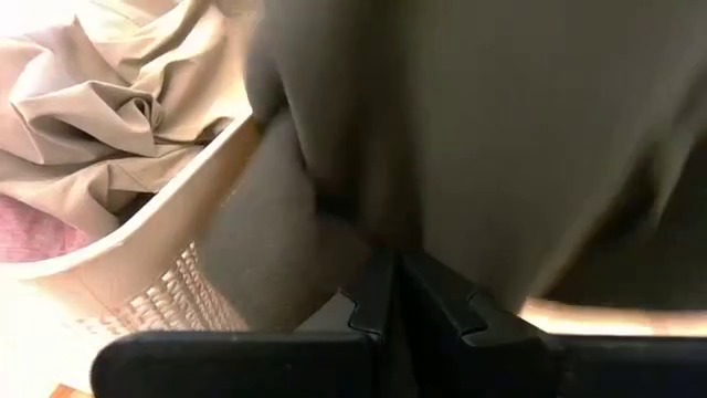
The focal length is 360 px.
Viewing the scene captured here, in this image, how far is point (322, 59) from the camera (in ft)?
0.307

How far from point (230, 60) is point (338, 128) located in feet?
0.657

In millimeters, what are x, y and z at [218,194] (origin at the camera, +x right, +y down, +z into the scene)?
(-44, -3, 113)

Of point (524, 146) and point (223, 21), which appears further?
point (223, 21)

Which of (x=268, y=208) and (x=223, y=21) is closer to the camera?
(x=268, y=208)

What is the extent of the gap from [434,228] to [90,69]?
9.93 inches

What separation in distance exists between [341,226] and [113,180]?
16.4 cm

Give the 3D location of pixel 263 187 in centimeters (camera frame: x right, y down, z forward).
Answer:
(-2.9, -0.5, 10.9)

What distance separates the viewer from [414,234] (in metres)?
0.114

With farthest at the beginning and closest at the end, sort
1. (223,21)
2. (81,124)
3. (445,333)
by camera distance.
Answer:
(223,21), (81,124), (445,333)

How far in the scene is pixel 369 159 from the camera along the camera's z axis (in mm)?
107

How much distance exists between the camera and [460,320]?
0.204ft

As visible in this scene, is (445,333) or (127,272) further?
(127,272)

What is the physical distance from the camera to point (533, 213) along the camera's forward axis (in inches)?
4.43

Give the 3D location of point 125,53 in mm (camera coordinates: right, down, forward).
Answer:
(-168, -108, 257)

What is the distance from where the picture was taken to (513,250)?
116mm

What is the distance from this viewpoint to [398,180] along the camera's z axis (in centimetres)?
10.9

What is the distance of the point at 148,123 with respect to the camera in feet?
0.705

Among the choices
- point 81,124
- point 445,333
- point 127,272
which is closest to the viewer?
point 445,333

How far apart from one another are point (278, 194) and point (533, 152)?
7.7cm

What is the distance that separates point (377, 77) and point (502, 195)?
0.171 feet

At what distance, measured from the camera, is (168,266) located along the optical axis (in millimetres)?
104

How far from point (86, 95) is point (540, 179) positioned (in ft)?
0.727
